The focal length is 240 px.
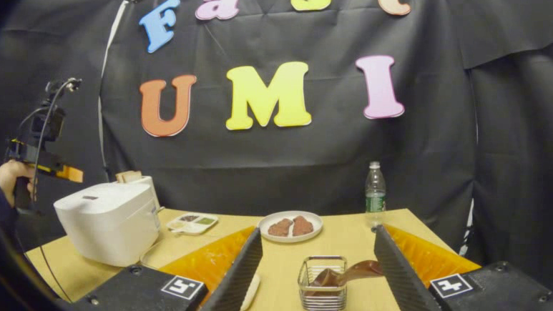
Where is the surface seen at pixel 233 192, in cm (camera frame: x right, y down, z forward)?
(-18.3, 17.7, 93.8)

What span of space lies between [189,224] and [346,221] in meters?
0.550

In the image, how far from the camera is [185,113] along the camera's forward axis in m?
0.932

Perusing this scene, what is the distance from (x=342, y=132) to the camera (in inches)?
33.43

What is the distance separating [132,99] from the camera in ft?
2.951

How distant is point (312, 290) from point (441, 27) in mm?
1249

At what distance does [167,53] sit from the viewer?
2.960 feet

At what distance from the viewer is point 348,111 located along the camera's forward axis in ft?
2.758

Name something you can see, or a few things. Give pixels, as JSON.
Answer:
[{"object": "wire chopstick holder", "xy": [322, 293]}]

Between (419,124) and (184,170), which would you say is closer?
(419,124)

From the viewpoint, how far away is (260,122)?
0.907 meters

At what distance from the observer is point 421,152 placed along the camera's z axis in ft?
2.604

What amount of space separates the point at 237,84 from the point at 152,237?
730 mm

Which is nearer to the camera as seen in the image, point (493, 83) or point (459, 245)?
point (493, 83)

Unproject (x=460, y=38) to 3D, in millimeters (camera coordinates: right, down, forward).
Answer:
(825, -609, 661)

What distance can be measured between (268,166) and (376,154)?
0.432m

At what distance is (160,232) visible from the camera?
0.673 m
